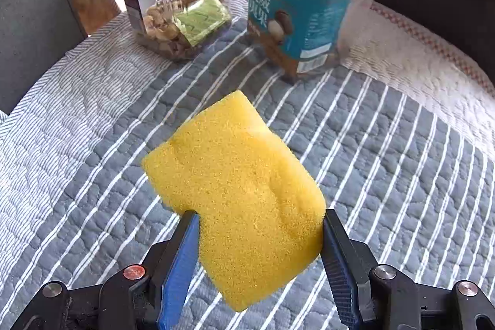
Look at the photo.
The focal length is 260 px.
<question>Am I right that the yellow sponge is wider than 4 in? Answer in JSON.</question>
<answer>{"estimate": false}</answer>
<question>How far does the striped quilt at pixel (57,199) lie from the point of view of this shot? Use inches. Answer in JSON.</question>
<answer>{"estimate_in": 7.6}</answer>
<question>I'd like the distance from the camera to the yellow sponge. Use inches. Answer in JSON.</question>
<answer>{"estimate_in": 4.6}</answer>
